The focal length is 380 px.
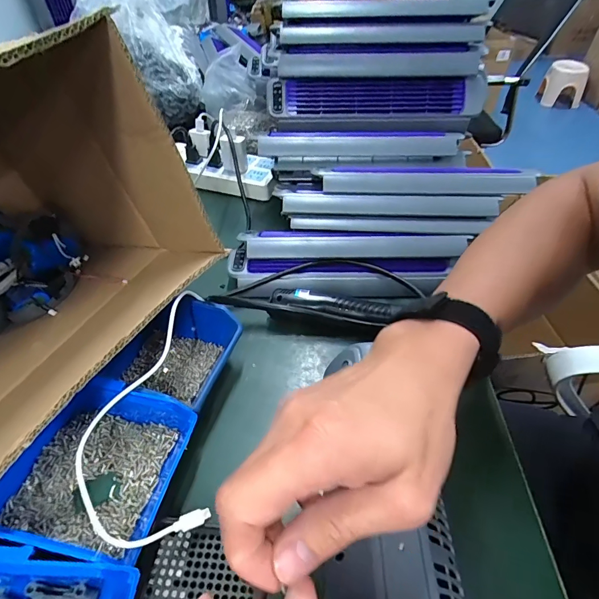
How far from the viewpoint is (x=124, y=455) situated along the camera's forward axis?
0.33 meters

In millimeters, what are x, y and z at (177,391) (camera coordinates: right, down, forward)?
(-122, 92, 380)

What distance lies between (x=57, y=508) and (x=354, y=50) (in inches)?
24.12

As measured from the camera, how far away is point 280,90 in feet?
1.75

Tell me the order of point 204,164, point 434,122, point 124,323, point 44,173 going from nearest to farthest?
point 124,323 → point 44,173 → point 434,122 → point 204,164

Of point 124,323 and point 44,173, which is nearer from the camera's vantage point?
point 124,323

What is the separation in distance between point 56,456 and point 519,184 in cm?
59.7

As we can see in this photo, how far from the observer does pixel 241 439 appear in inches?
13.61

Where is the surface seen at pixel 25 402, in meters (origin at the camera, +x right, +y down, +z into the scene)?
(-0.249, 0.094, 0.347)

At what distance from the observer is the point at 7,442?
32.9cm

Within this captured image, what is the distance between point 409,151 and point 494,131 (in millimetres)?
1273

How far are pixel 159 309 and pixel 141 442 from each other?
11.7 cm

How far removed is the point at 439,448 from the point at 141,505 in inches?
9.61

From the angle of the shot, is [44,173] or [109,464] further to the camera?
[44,173]

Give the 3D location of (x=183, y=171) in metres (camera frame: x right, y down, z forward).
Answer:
(-0.104, -0.115, 0.342)

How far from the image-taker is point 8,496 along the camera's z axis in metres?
0.29

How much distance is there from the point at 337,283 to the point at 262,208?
207mm

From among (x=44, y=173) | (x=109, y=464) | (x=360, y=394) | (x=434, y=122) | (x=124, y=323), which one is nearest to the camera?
(x=360, y=394)

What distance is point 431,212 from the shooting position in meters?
0.49

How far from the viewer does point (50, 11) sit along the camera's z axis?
806mm

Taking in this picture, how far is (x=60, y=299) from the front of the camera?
432 mm

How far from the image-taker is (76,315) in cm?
40.5

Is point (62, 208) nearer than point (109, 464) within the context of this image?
No
